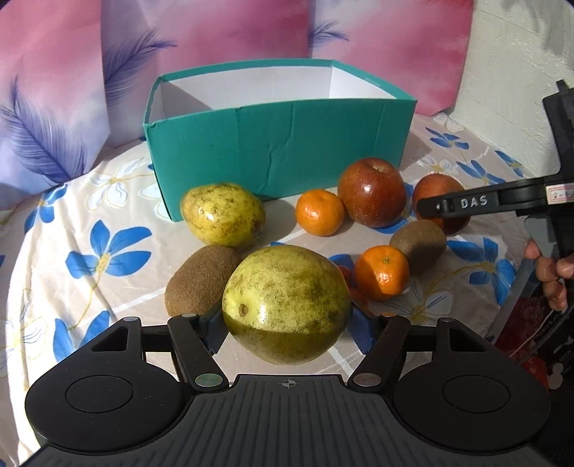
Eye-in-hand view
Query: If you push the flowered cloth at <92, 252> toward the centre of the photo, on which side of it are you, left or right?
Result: left
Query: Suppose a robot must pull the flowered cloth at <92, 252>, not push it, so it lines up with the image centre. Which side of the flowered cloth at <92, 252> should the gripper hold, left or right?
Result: right
